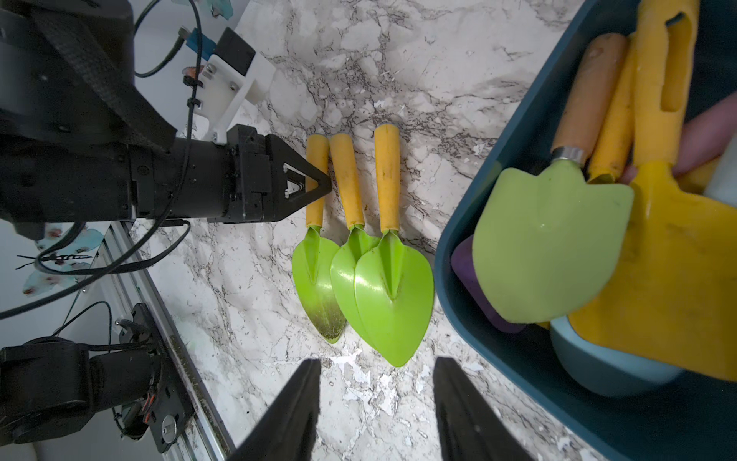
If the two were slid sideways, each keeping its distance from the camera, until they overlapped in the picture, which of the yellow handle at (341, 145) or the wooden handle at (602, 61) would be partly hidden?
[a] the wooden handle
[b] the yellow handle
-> [b]
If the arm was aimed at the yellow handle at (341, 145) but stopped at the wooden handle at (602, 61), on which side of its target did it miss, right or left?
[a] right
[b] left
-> [a]
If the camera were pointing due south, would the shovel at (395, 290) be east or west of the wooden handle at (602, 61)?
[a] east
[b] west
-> [a]
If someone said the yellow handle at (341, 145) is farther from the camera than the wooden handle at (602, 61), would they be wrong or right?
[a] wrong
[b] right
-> [b]
